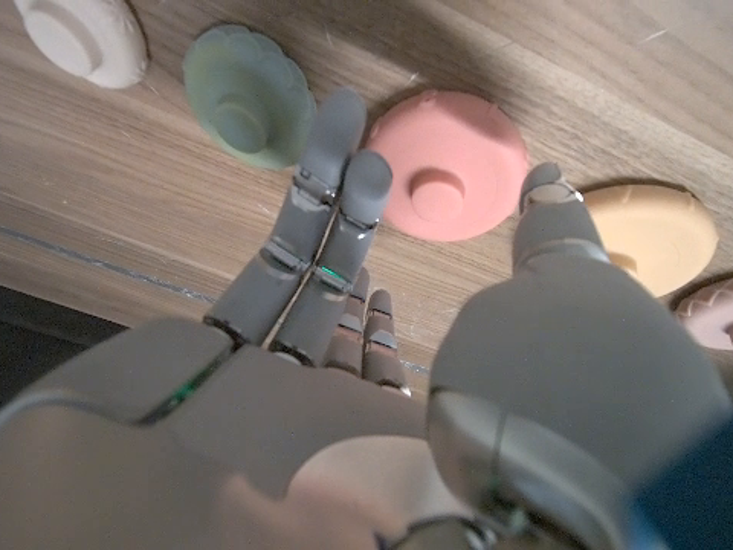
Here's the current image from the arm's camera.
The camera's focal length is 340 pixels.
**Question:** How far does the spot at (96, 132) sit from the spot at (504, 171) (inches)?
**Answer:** 10.1

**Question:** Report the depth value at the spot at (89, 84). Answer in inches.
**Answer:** 7.9

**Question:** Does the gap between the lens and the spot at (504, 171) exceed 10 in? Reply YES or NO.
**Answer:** NO.

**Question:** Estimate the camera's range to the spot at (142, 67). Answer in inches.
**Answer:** 6.8

